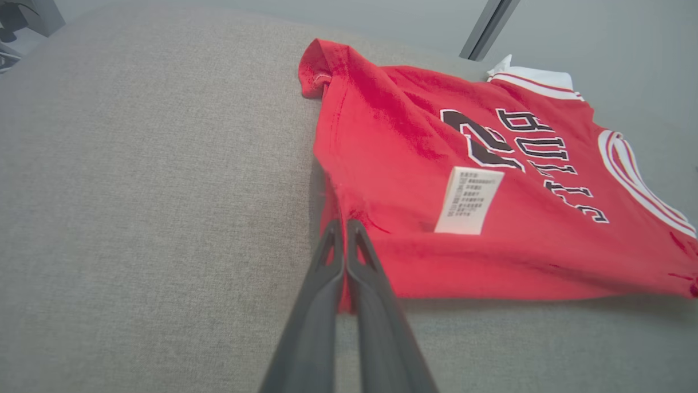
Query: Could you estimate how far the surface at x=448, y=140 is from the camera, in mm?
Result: around 265 mm
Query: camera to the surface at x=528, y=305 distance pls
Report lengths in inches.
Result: around 8.7 in
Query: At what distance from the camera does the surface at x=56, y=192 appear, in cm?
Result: around 19.1 cm
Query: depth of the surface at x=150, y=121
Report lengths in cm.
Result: around 23.9 cm
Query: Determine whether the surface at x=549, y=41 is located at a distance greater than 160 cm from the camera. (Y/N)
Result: N
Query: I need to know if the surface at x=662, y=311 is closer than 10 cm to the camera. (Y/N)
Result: N
